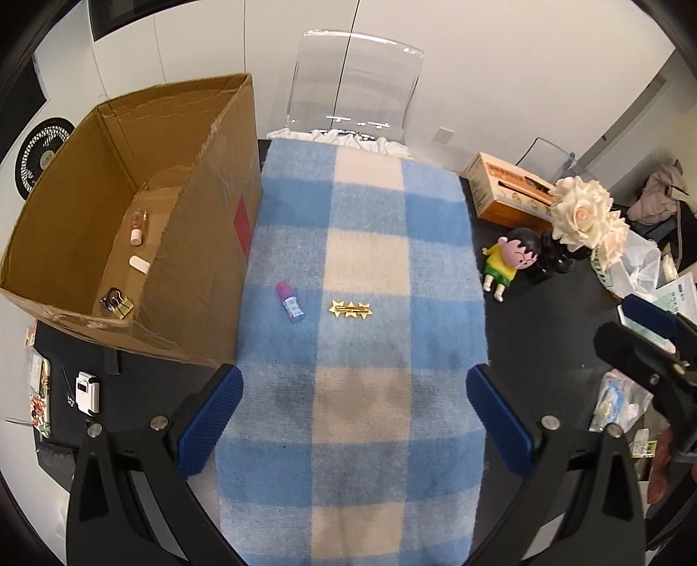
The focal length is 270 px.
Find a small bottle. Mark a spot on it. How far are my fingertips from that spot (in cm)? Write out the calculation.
Where the fingertips would meet: at (354, 357), depth ~ 13.1 cm
Small bottle: at (289, 301), depth ~ 34.3 cm
Forward = object depth - fingertip depth = 34.3 - 13.1 = 21.2 cm
Right of the fingertips ~ -8.5 cm
Down from the fingertips ~ -1.7 cm
Straight-line distance = sqrt(forward**2 + right**2 + down**2) = sqrt(21.2**2 + (-8.5)**2 + (-1.7)**2) = 22.9 cm
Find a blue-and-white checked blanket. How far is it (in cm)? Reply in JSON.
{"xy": [349, 454], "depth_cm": 30.3}
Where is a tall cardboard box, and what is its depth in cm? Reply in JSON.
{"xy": [175, 152], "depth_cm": 31.1}
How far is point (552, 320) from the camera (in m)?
0.44
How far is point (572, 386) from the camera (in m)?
0.40
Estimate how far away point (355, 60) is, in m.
0.77
